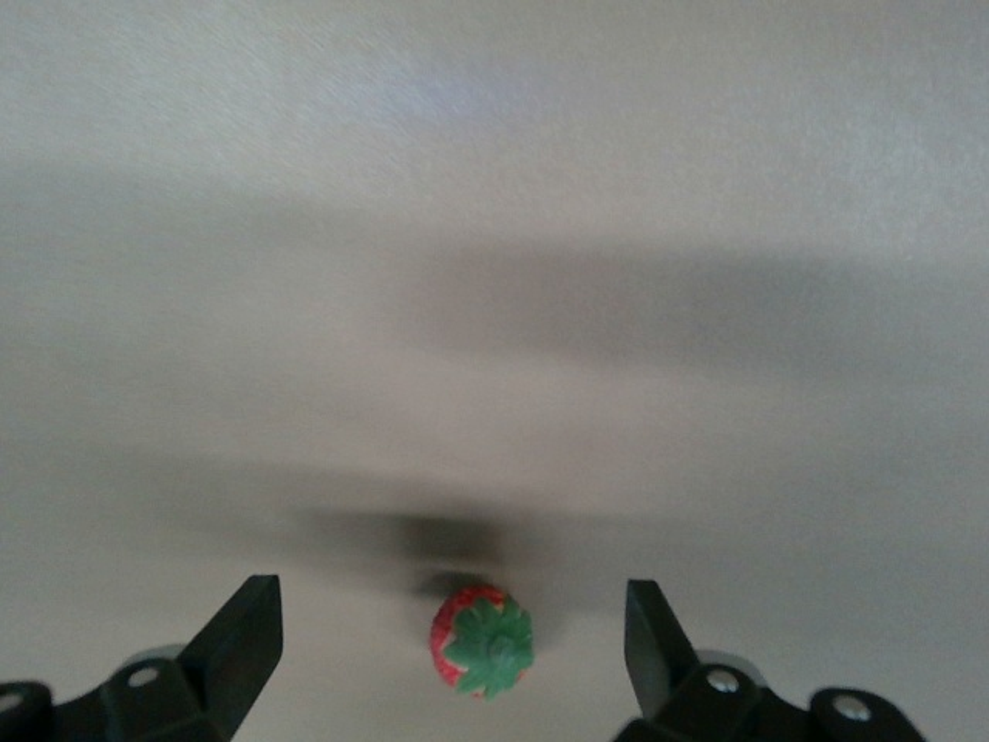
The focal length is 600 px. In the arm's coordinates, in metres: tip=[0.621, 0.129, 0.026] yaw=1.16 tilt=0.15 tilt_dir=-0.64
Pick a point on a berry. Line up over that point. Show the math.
Berry: pixel (481, 639)
Going straight down, the gripper lands at: (467, 531)
Gap right in the picture ≈ 0.005 m
Gap up in the picture ≈ -0.020 m
Picture right, in the arm's axes = (cos(yaw), sin(yaw)) = (cos(1.16), sin(1.16)) = (0.399, 0.917)
Picture up, in the arm's axes = (-sin(yaw), cos(yaw)) = (-0.917, 0.399)
Move = gap right · picture right + gap up · picture up = 0.005 · (0.399, 0.917) + (-0.020) · (-0.917, 0.399) = (0.020, -0.003) m
Goal = tip + move = (0.621, 0.129) + (0.020, -0.003) = (0.641, 0.126) m
Distance to move = √(0.020² + (-0.003)²) = 0.02022 m
Already lined up (within 0.02 m)? 0.02022 ≥ 0.02, so no
